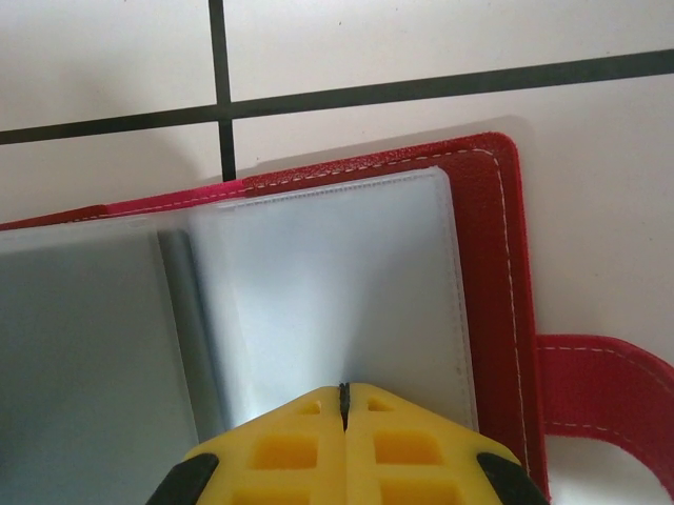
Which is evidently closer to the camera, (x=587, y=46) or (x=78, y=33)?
(x=587, y=46)

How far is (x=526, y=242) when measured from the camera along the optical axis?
0.081m

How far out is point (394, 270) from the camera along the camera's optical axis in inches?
3.43

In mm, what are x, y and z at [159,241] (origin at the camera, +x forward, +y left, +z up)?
(97, 42, 4)

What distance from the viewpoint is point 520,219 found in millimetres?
81

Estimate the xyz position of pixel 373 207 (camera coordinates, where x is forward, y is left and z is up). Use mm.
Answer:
(87, -8, 10)

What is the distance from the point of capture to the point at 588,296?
8.0cm

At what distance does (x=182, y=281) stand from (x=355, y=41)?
67mm

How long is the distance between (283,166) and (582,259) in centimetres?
6.6

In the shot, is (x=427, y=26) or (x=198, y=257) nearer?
(x=427, y=26)

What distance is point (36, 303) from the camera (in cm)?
7.1

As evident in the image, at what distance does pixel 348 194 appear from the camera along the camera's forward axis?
8.9 cm

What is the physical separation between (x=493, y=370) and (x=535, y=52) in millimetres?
63

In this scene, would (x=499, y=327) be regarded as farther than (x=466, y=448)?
Yes

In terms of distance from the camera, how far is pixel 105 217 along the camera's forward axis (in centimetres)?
11.7

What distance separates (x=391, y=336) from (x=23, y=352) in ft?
0.222

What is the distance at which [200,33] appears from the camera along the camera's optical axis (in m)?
0.098
